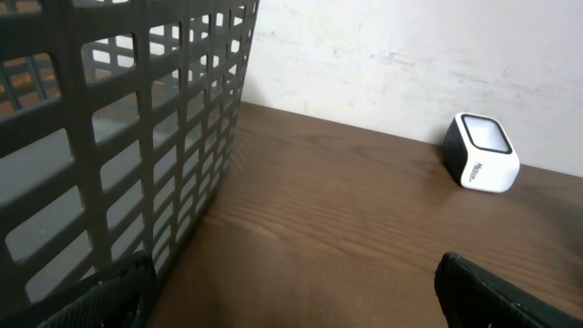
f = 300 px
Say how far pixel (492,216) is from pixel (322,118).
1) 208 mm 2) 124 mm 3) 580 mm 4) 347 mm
4) 347 mm
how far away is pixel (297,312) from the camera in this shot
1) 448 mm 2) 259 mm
2) 259 mm
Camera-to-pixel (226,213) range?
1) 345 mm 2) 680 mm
1) 345 mm
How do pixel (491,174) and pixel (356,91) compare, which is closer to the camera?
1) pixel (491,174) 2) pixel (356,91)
1) pixel (491,174)
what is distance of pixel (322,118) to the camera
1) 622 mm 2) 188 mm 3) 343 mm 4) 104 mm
1) 622 mm
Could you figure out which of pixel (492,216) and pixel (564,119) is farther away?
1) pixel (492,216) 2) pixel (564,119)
2) pixel (564,119)
